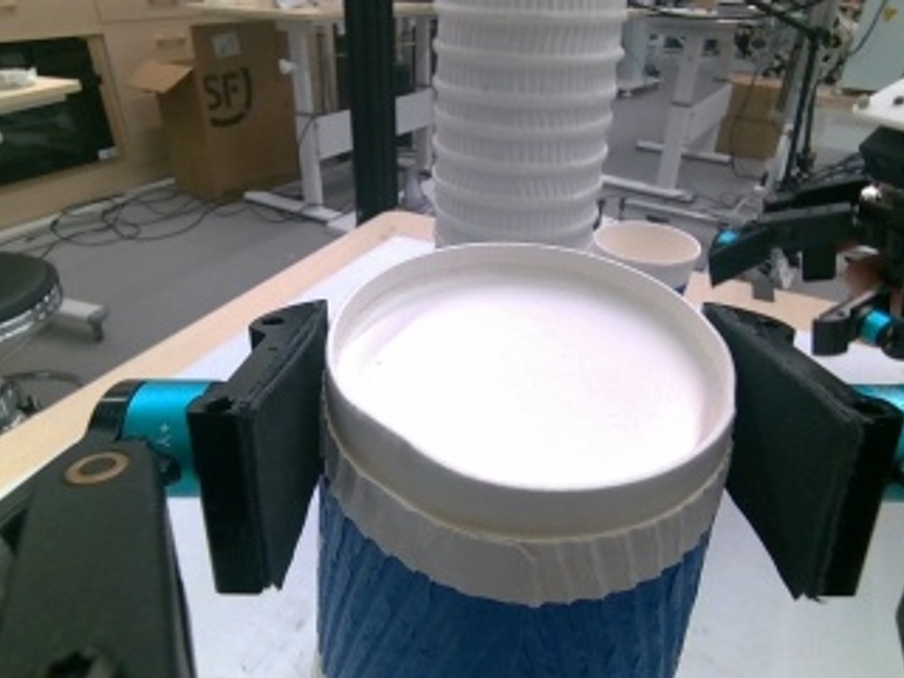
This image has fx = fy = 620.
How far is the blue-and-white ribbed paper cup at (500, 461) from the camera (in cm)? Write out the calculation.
Physical span ≈ 5.4 cm
Edge pixels: (325, 457), (723, 468)
Span in pixels = sqrt((723 - 325)^2 + (468 - 457)^2) = 398 px
Depth = focal length * physical span / span in pixels = 620 * 5.4 / 398 = 8.4 cm
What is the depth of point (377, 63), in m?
1.361
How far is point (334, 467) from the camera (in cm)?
8.5
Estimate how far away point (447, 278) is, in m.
0.121
